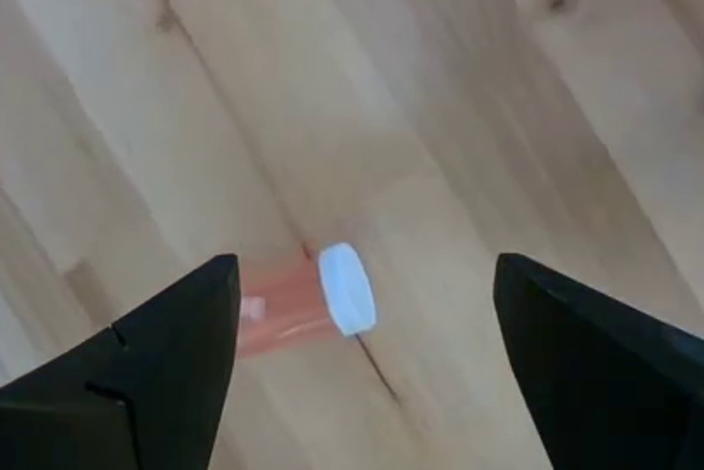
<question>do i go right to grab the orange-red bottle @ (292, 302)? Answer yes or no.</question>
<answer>No.</answer>
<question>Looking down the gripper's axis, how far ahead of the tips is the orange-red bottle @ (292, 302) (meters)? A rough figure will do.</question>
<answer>Approx. 0.06 metres.</answer>
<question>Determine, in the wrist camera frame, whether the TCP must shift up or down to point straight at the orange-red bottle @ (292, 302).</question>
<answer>Down.</answer>
